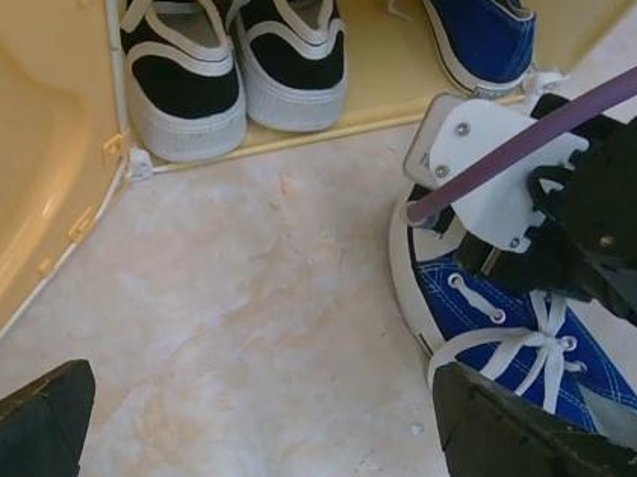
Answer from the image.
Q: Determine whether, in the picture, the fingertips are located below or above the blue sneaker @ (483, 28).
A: below
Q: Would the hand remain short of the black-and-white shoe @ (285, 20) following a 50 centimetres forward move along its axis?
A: nope
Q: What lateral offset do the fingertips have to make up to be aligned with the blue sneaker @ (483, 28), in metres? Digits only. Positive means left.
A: -0.155
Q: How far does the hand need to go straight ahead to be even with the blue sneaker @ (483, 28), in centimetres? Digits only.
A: 34.1
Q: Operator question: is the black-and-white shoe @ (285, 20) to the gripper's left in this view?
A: nope
